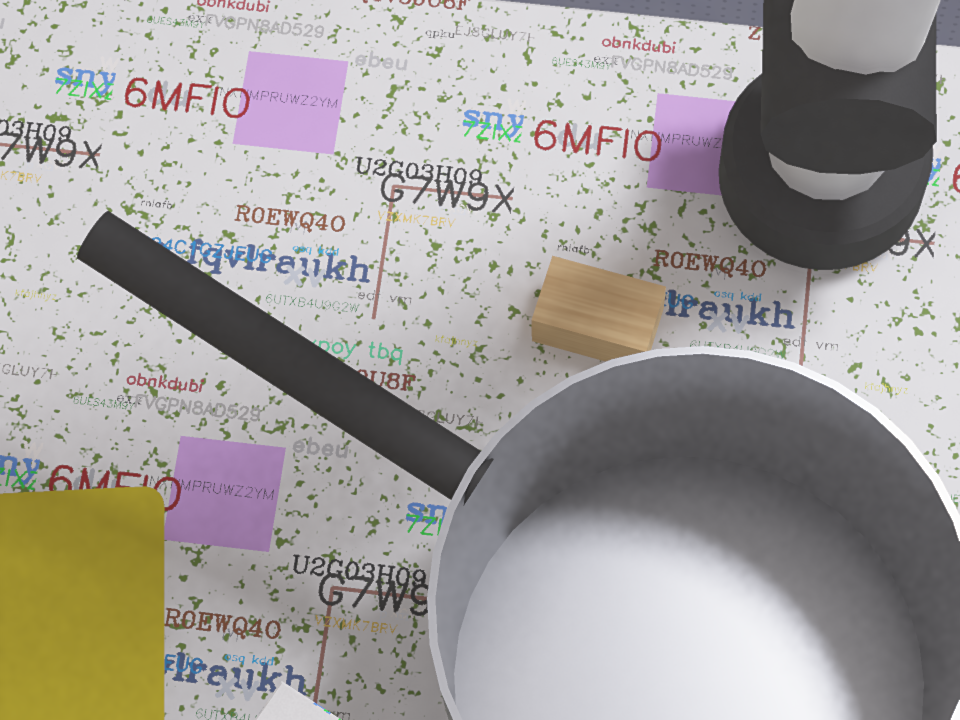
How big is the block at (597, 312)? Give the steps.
Real span ≈ 5.0 cm
Edge pixels: (539, 297), (656, 329)
Apparent span = sqrt((656 - 539)^2 + (329 - 297)^2) = 121 px
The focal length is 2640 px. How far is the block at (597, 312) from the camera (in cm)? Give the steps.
Distance = focal length * real span / apparent span = 2640 * 5.0 / 121 = 109.1 cm
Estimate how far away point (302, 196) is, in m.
1.14
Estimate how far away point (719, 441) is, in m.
1.07
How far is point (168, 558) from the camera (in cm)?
108.6
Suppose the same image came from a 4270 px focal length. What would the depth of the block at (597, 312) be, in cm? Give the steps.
Distance = focal length * real span / apparent span = 4270 * 5.0 / 121 = 176.4 cm
